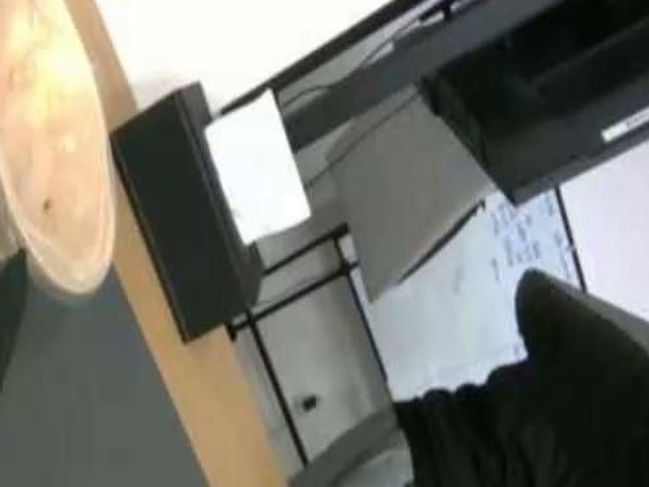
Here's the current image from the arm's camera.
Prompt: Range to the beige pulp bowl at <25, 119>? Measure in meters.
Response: 0.434

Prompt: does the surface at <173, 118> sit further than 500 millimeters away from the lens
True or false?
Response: True

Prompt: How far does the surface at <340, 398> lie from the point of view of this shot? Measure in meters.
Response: 3.336

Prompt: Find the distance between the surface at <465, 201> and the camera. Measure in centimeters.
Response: 184.6

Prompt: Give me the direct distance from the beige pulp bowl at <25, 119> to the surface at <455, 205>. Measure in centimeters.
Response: 155.6

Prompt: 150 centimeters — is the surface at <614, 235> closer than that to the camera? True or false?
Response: False

